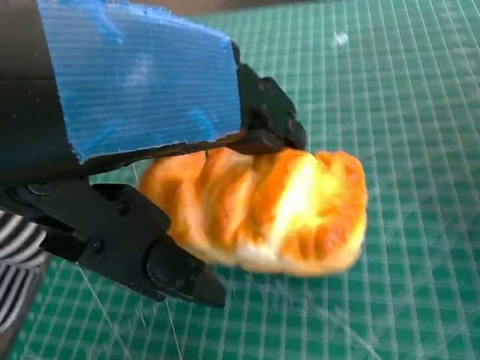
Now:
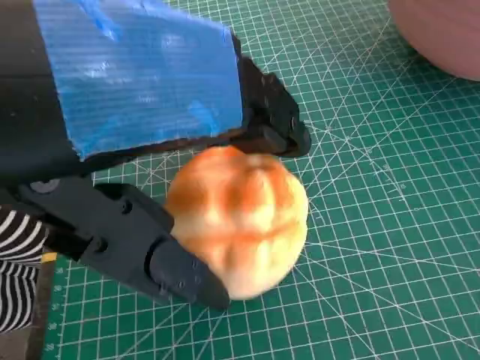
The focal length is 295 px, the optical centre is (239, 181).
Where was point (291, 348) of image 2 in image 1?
out of view
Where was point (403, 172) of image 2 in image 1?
out of view
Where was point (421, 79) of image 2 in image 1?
out of view
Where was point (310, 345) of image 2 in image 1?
out of view
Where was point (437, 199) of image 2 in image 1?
out of view
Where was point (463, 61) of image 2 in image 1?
out of view
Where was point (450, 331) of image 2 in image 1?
out of view
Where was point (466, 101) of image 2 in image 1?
out of view
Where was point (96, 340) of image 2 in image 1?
out of view
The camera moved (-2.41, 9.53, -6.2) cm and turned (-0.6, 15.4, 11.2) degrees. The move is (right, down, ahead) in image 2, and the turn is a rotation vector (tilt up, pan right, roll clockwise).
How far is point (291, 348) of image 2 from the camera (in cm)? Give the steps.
Same point in image 1: out of view, so can't triangulate
Depth: about 14.2 cm
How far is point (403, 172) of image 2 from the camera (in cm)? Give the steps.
Same point in image 1: out of view, so can't triangulate
Depth: about 18.5 cm
